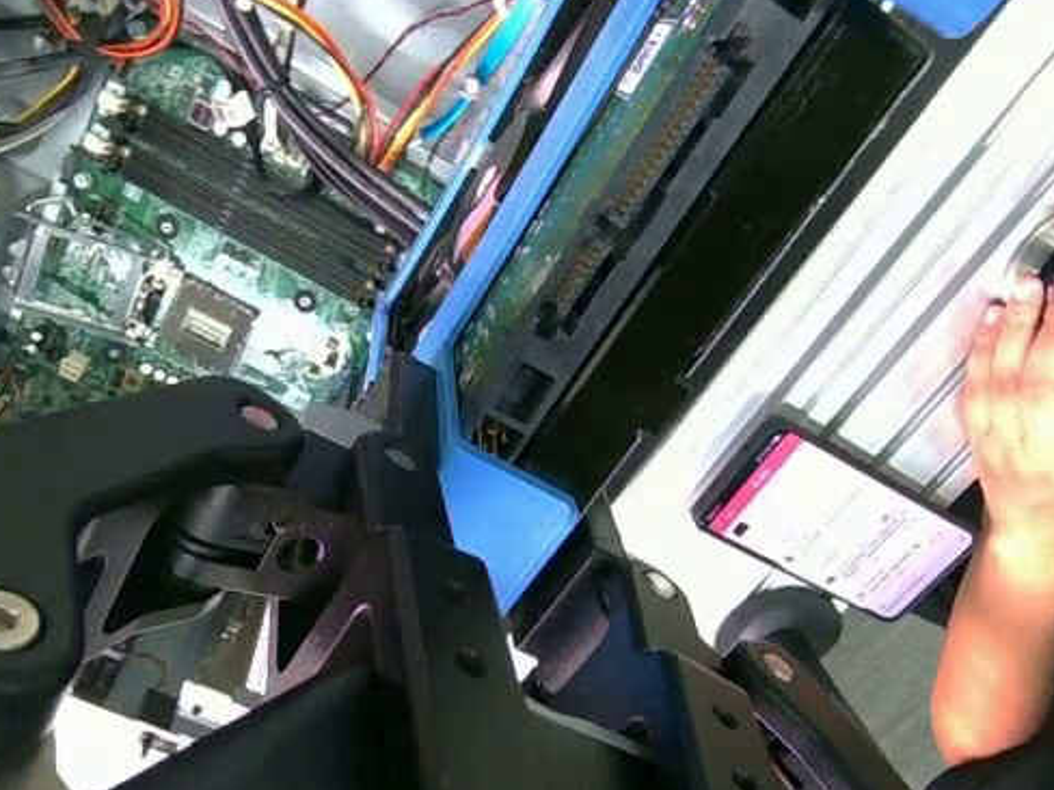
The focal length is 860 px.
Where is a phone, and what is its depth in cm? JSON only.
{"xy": [795, 504], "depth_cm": 49.3}
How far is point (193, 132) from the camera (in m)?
0.387
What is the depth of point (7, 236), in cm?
38.7
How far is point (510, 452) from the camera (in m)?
0.137
